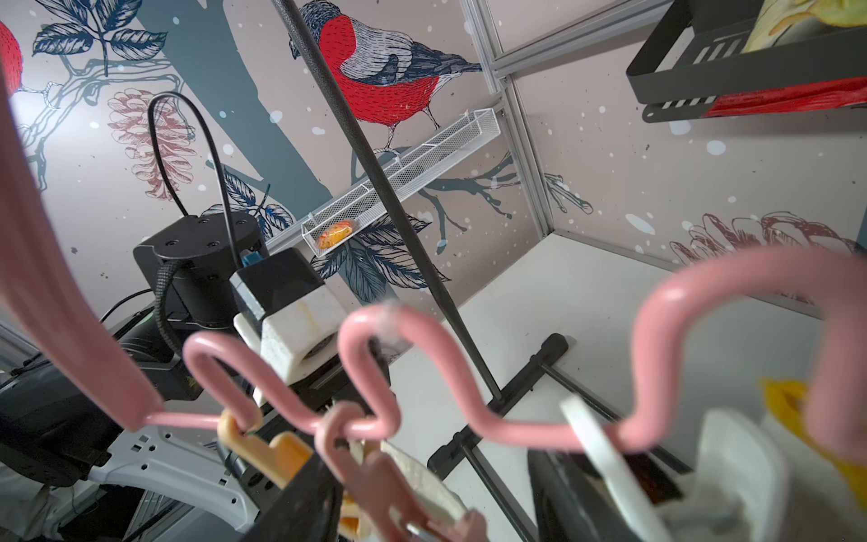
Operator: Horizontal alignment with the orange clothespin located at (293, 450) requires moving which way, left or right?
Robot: Left, that's it.
